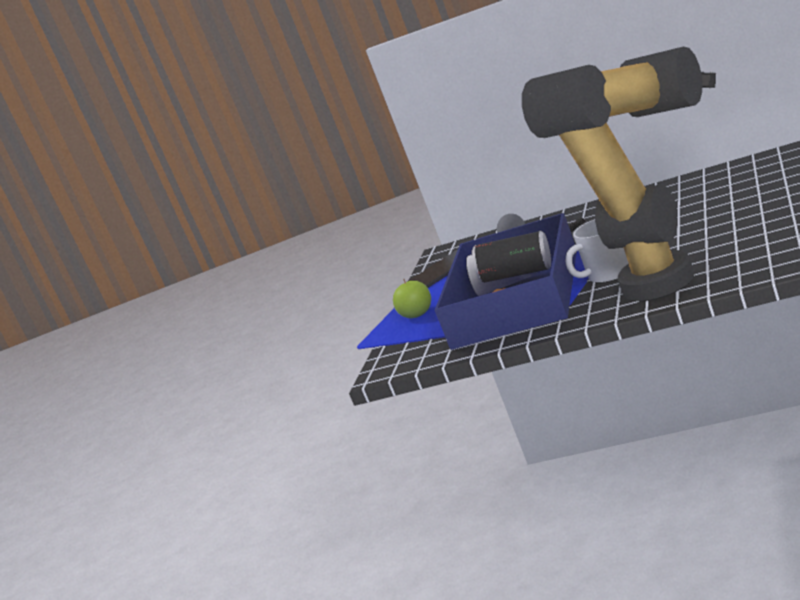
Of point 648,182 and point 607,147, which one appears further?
point 648,182

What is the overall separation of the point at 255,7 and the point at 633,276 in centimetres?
388.1

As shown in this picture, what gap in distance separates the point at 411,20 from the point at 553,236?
3.489 meters

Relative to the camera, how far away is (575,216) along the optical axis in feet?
7.752

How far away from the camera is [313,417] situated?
11.965ft

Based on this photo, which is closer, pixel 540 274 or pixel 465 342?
pixel 465 342

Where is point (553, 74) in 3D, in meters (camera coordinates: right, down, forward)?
(0.219, -0.322, 1.718)

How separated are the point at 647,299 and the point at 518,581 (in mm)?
850

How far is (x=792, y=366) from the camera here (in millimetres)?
2643

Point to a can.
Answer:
(511, 257)

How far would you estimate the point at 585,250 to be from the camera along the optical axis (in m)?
1.983

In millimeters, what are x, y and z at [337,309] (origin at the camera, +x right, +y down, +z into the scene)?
(-234, 36, 4505)

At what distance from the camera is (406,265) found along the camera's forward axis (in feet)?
15.361

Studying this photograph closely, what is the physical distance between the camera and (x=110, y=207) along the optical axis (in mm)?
5653

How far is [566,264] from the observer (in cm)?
198.1

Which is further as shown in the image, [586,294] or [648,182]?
[648,182]

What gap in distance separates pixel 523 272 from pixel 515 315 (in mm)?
127

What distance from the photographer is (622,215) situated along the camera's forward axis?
1.821 m
